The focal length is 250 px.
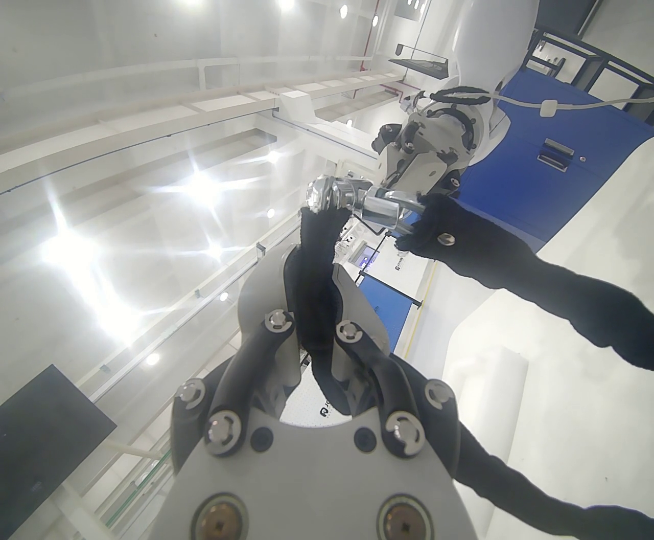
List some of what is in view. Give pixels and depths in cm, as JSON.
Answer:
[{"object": "high white ceiling", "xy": [102, 62], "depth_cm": 270.2}]

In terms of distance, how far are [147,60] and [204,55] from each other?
879 mm

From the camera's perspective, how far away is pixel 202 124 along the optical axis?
12.016 feet

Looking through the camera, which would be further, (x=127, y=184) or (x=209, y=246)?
(x=209, y=246)

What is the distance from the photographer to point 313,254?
0.111 meters

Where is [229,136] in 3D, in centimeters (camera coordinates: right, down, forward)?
(-168.1, -256.4, 458.9)

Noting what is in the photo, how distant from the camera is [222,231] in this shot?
4617 mm

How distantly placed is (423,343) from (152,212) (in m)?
4.317

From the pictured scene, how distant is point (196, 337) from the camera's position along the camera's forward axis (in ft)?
14.307

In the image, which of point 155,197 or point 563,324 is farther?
point 155,197

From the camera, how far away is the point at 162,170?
12.105 ft

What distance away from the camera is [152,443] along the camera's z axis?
3830mm

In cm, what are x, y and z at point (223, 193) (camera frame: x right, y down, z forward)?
(-173.2, -144.4, 448.9)

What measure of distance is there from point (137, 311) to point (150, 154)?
2372 mm

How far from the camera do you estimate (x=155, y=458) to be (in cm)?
373.1

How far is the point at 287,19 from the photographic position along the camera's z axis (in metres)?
4.038

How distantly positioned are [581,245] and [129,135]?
4.267m

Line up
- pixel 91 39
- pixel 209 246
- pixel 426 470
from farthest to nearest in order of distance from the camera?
1. pixel 209 246
2. pixel 91 39
3. pixel 426 470
